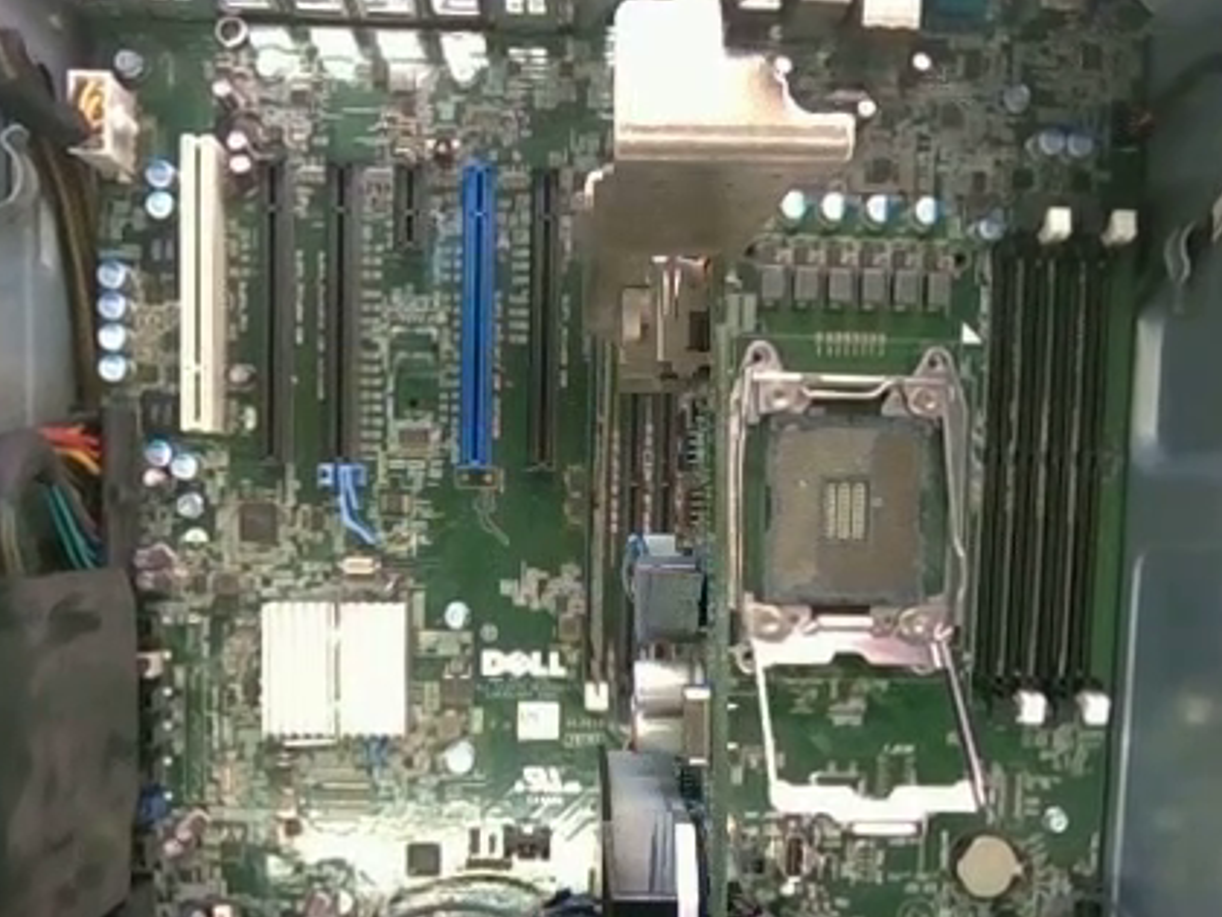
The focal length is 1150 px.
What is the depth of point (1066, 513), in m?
0.362
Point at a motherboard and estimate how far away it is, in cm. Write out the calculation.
Location: (469, 542)
Endpoints: (141, 464), (1118, 464)
Size in pixels = 1118 - 141 = 977 px
True size ~ 30.3 cm
Distance from the camera = focal length * true size / size in pixels = 1150 * 30.3 / 977 = 35.7 cm
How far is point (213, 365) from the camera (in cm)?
33.9
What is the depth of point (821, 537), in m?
0.359
